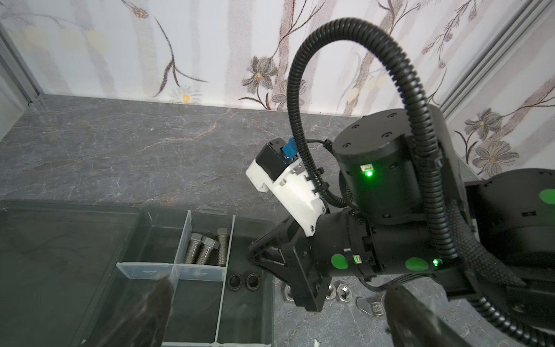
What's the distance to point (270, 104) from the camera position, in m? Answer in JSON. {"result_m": 0.632}
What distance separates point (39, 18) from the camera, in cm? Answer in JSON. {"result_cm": 39.2}
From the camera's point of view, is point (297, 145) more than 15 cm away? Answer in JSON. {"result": true}
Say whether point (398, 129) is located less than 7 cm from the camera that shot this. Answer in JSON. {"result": false}
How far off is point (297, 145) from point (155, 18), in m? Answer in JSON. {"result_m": 0.451}
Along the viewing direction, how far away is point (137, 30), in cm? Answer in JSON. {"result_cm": 43.9}
